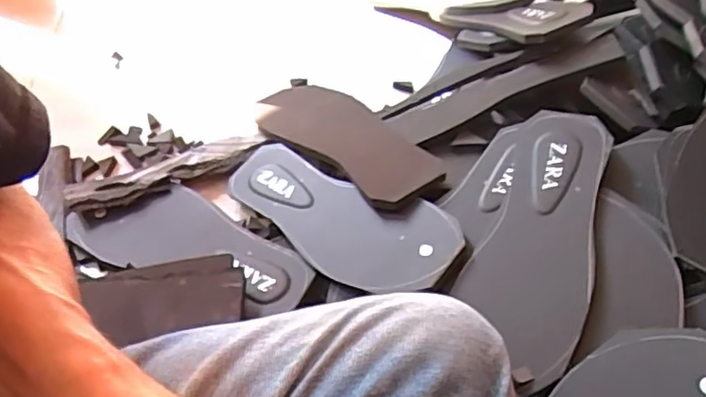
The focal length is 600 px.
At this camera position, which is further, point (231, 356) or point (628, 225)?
point (628, 225)

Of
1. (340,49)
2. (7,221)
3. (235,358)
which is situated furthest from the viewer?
(340,49)

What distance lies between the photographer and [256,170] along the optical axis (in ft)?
2.001

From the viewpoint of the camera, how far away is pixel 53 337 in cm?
23.9

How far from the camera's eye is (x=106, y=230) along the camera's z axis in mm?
570

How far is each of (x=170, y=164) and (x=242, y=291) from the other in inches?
7.42

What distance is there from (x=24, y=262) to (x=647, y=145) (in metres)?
0.468

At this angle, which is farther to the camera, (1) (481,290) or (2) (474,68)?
(2) (474,68)

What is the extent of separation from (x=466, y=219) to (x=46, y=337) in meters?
0.363

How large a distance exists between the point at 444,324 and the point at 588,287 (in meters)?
0.159

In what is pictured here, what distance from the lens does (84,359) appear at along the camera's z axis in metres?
0.228

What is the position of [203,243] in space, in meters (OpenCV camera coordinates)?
(-0.141, 0.043, 0.567)

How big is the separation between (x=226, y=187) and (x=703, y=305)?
440 millimetres

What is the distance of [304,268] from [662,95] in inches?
14.20

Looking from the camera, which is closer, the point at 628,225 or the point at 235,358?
the point at 235,358

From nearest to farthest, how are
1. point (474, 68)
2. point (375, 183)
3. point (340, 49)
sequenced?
point (375, 183) → point (474, 68) → point (340, 49)

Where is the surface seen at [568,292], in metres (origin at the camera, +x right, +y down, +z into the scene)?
(0.161, 0.070, 0.447)

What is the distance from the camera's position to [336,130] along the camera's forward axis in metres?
0.631

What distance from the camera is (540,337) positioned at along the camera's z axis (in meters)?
0.439

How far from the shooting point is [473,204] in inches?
20.79

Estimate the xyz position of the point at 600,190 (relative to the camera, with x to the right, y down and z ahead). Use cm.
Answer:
(20.3, -0.6, 49.0)

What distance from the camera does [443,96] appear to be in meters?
0.624

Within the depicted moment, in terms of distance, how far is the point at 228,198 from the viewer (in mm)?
626
